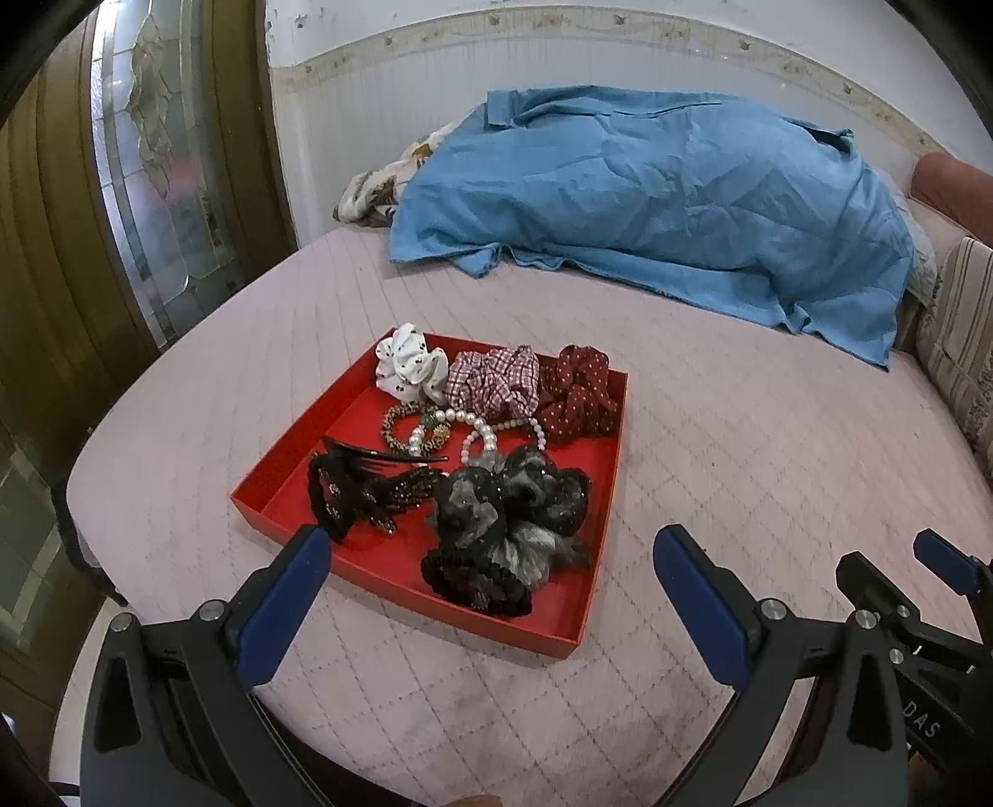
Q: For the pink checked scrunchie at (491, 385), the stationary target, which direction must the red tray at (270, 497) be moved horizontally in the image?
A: right
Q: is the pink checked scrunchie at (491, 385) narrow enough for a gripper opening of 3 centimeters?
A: no
